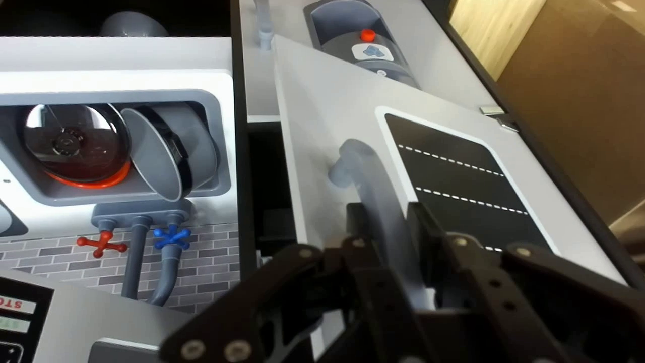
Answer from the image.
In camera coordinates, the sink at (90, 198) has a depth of 50 centimeters.
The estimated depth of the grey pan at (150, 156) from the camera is 47 centimeters.
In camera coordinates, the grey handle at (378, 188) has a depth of 16 centimeters.
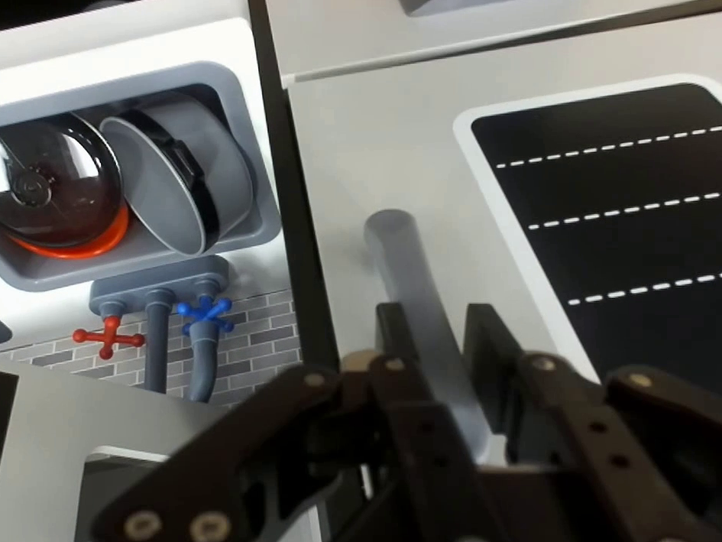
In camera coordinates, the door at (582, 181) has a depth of 25 centimeters.
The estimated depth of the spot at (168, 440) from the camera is 27 centimeters.
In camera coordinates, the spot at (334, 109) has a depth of 30 centimeters.
